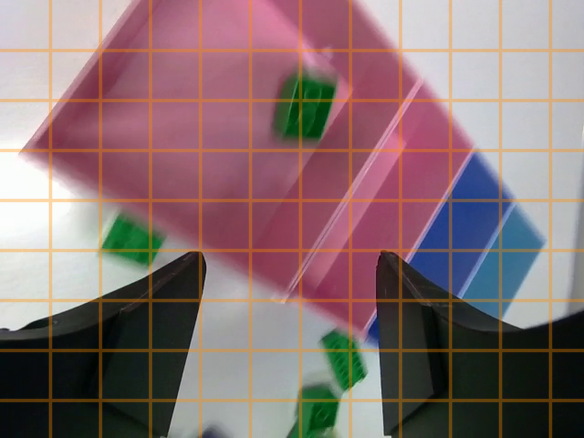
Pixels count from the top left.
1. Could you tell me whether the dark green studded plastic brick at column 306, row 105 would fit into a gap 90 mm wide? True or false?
true
